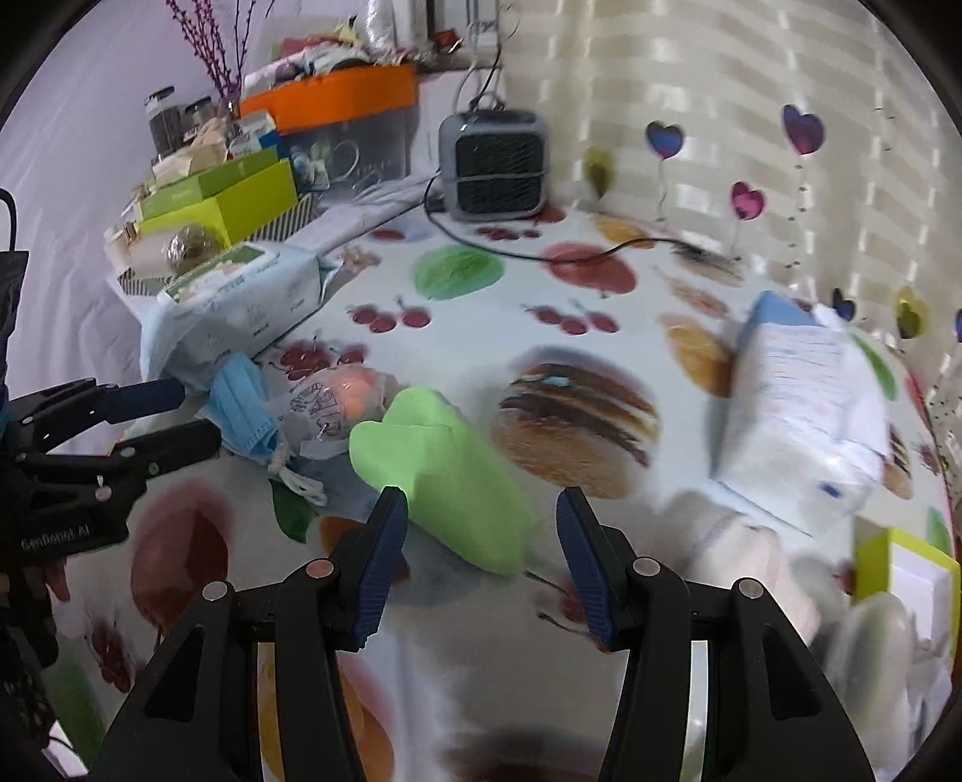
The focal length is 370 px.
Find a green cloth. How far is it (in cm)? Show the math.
Position in the image: (456, 482)
Edge pixels: (383, 420), (524, 550)
Size in the image = √((524 - 383)² + (550 - 420)²) = 192 px
Real size ≈ 8.5 cm
Depth = focal length × real size / size in the image = 370 × 8.5 / 192 = 16.4 cm
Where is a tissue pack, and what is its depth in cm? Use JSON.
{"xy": [789, 455], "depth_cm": 12.3}
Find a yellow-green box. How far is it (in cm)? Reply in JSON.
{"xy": [248, 204], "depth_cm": 34.7}
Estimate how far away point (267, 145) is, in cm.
37.6
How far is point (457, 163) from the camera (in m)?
0.31
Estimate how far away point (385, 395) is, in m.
0.19
